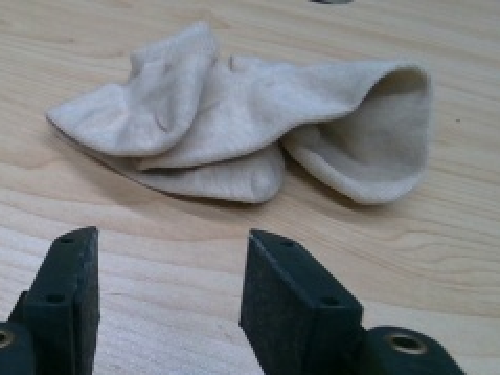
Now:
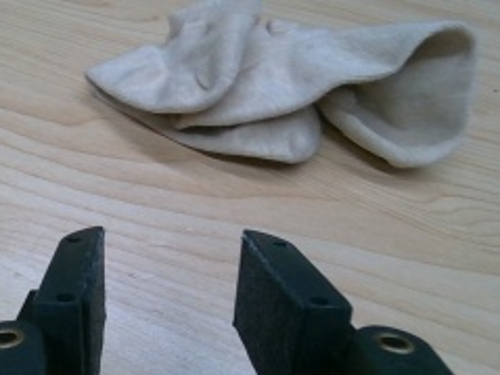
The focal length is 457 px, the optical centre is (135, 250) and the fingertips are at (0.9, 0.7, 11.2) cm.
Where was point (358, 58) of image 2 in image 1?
[317, 96]
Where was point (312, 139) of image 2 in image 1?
[275, 178]
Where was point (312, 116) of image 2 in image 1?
[274, 153]
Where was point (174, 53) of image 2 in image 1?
[135, 93]
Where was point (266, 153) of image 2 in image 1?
[228, 195]
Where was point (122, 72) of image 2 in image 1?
[82, 113]
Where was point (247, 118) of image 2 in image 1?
[207, 160]
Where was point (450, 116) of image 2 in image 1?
[411, 152]
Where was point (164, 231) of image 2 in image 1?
[123, 279]
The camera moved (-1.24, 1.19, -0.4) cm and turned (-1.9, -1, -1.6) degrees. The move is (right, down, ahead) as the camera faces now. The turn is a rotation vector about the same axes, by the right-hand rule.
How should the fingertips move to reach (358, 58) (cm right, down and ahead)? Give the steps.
In image 1: (317, 96)
Lens distortion: small
With the camera's turn undone = (317, 96) rotated by (1.9, 1, 1.6) degrees = (333, 83)
Disparity in x = 333 - 358 = -25 px
Pixels from centre = 333 - 135 = 198 px
Depth = (focal length * move right - pixels from centre * move ahead) / disparity = (457 * (-1.24) - 198 * (-0.4)) / (-25) = (-566.68 - (-79.2)) / (-25) = -487.48 / (-25) = 19.5 cm
Right of the camera: about 9.7 cm
Down from the camera: about -8.3 cm
From the fingertips = (right, down, depth) - fingertips = (9.7, -8.3, 19.5) - (0.9, 0.7, 11.2) = (8.8, -9.0, 8.3) cm
If I closed now, would that point be between the fingertips? no
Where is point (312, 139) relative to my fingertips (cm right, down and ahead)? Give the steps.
In image 1: (275, 178)
Lens distortion: small
With the camera's turn undone = (275, 178) rotated by (1.9, 1, 1.6) degrees = (287, 166)
Disparity in y = 166 - 139 = 27 px
Pixels from centre = 166 - 250 = -84 px
Depth = (focal length * move down - pixels from centre * move ahead) / disparity = (457 * 1.19 - (-84) * (-0.4)) / 27 = (543.83 - 33.6) / 27 = 510.23 / 27 = 18.9 cm
Right of the camera = (x - centre x) * depth / focal length = (312 - 135) * 18.9 / 457 = 7.3 cm
Down from the camera = (y - centre y) * depth / focal length = (139 - 250) * 18.9 / 457 = -4.6 cm
From the fingertips = (right, down, depth) - fingertips = (7.3, -4.6, 18.9) - (0.9, 0.7, 11.2) = (6.4, -5.3, 7.7) cm
If I closed now, would that point be between the fingertips? no
